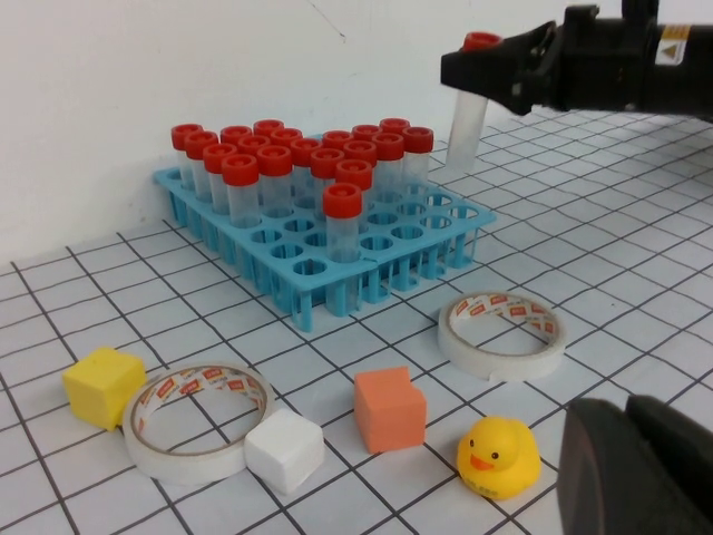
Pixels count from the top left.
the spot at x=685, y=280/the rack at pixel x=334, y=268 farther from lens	the spot at x=685, y=280
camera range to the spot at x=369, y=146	23.1 inches
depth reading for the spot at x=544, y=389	18.6 inches
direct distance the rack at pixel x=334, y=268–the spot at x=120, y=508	8.8 inches
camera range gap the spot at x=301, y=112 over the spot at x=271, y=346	10.2 inches
